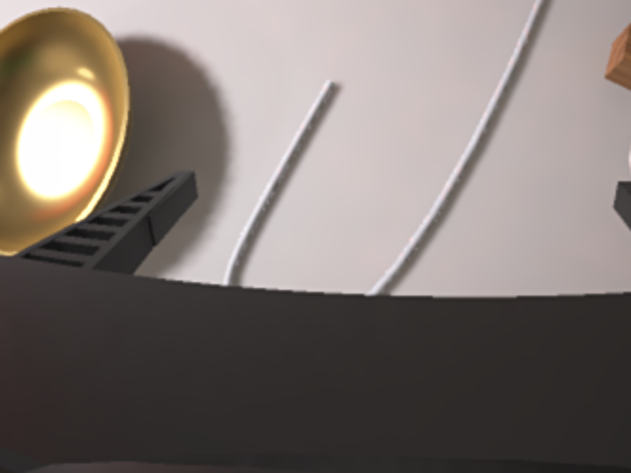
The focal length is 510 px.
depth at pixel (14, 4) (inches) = 13.4
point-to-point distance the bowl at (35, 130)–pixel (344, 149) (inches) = 8.6
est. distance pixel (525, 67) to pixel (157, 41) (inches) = 9.6
